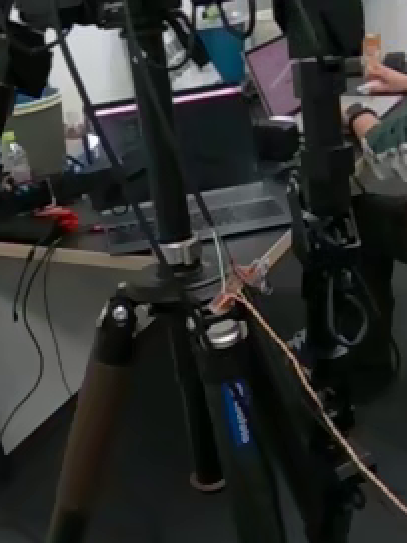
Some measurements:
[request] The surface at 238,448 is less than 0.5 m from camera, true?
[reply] No.
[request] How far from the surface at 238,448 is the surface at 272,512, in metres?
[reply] 0.08 m.
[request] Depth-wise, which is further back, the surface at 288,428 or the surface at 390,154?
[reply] The surface at 390,154.
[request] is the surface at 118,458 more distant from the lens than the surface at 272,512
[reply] Yes.
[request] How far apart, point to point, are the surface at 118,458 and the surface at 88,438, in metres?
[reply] 1.30 m.
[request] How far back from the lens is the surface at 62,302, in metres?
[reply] 2.18 m.
